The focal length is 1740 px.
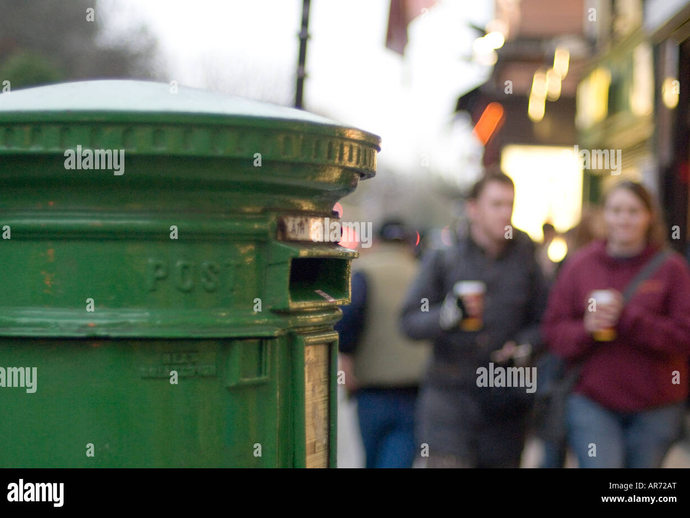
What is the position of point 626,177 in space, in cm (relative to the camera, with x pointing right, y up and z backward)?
(403, 117, -2488)

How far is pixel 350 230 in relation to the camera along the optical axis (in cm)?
629

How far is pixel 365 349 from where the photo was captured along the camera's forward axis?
964cm

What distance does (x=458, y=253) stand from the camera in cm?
860

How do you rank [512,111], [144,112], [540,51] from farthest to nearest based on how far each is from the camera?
[512,111], [540,51], [144,112]

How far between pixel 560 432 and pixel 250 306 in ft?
17.7

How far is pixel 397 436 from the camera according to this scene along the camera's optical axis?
9469mm

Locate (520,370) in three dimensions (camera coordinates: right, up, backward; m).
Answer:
(0.81, -0.52, -8.00)

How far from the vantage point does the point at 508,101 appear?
31537 millimetres

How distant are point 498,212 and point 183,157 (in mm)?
5204

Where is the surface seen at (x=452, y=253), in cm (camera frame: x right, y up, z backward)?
(53, 3, -861)

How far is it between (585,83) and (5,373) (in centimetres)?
2855

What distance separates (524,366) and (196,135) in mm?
4928

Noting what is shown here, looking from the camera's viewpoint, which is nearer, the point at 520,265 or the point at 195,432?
the point at 195,432

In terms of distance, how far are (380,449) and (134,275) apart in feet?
20.4

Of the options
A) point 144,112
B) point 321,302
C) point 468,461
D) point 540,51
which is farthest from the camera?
point 540,51

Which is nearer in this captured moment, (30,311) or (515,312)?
(30,311)

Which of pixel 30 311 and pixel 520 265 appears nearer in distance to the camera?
pixel 30 311

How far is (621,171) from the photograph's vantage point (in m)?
26.4

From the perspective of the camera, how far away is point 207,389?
352cm

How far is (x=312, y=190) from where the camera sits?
387 centimetres

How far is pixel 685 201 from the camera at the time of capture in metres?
18.4

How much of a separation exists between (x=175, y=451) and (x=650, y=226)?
552 centimetres
